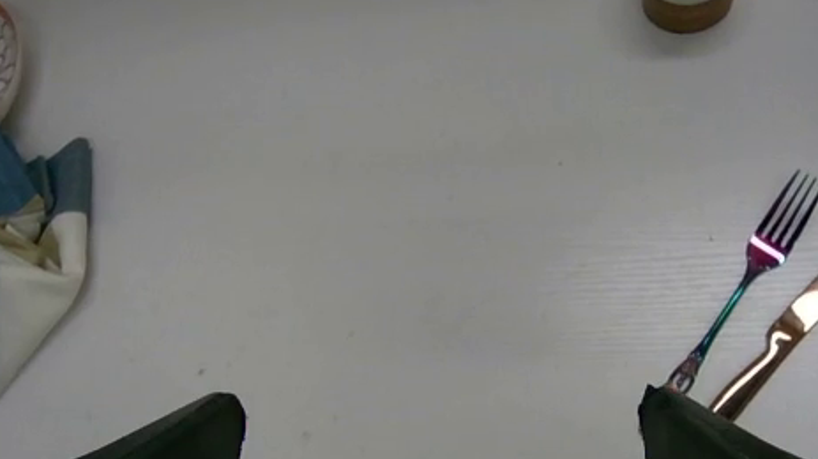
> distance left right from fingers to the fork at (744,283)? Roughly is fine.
That's 0.19 meters to the right.
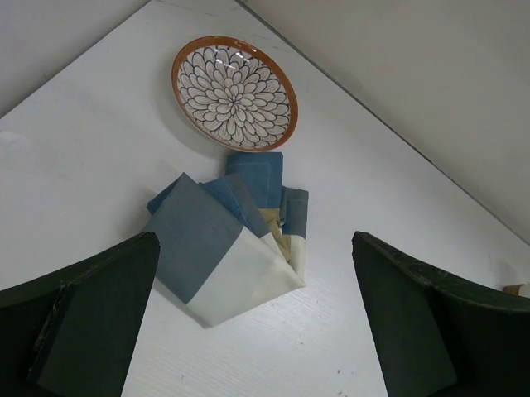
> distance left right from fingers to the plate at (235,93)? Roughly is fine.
That's 0.04 meters to the left.
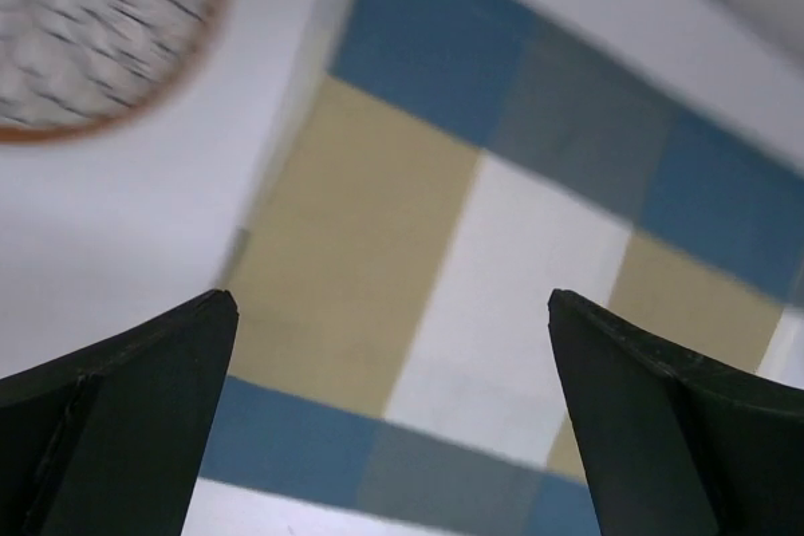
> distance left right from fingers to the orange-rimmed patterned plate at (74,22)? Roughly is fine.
That's 0.18 meters to the left.
